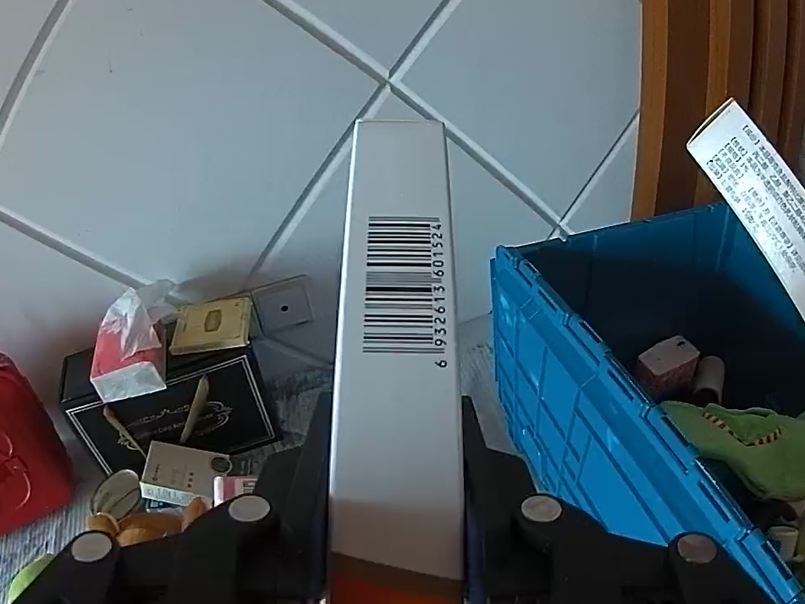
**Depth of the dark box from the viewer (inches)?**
~26.8 inches

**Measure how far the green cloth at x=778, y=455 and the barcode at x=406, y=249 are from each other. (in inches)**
~18.2 inches

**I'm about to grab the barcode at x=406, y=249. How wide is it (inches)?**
~0.7 inches

